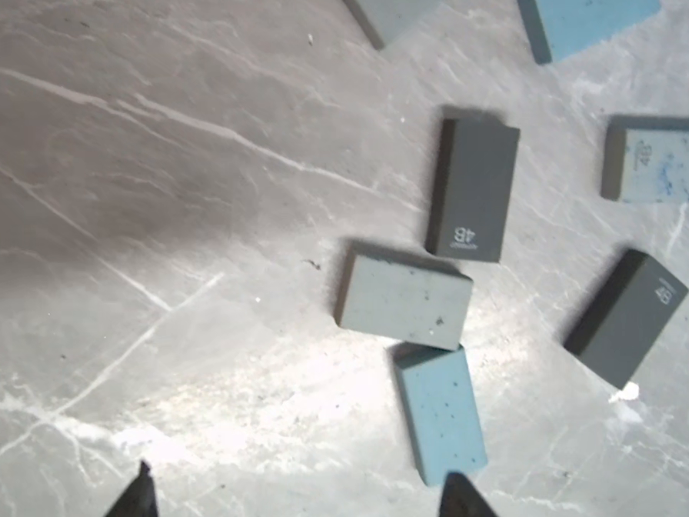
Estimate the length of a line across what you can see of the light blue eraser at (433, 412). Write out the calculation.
True size ≈ 2.6 cm
Opposite edges: (405, 419), (476, 404)
Size in the image = √((476 − 405)² + (419 − 404)²) = 73 px
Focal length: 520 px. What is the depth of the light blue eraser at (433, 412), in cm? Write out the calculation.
Distance = focal length × true size ÷ size in the image = 520 × 2.6 ÷ 73 = 18.5 cm
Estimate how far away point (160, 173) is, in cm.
16.8
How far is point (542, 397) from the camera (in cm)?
20.2
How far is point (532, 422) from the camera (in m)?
0.203
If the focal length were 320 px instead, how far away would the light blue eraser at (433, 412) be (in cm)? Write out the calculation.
Distance = focal length × true size ÷ size in the image = 320 × 2.6 ÷ 73 = 11.4 cm
